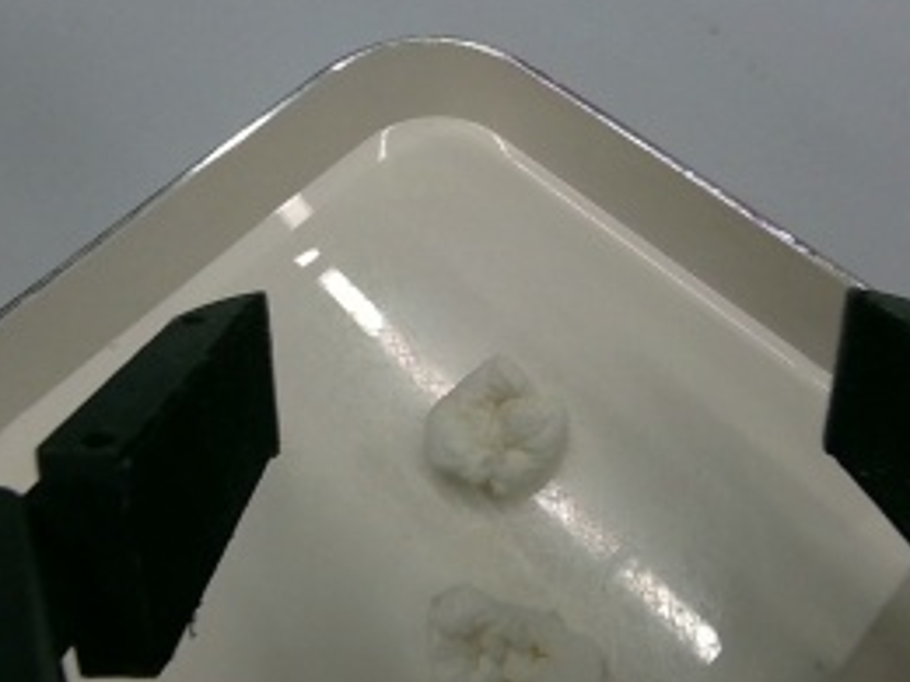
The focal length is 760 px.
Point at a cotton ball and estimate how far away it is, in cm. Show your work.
Position in the image: (495, 424)
Edges: (456, 477), (540, 393)
Apparent size = √((540 - 456)² + (477 - 393)²) = 119 px
Physical size ≈ 2.0 cm
Depth = focal length · physical size / apparent size = 760 · 2.0 / 119 = 12.8 cm
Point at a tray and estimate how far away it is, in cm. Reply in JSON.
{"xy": [456, 225], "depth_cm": 16.0}
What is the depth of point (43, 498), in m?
0.063
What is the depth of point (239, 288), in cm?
15.8
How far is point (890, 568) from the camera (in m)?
0.120
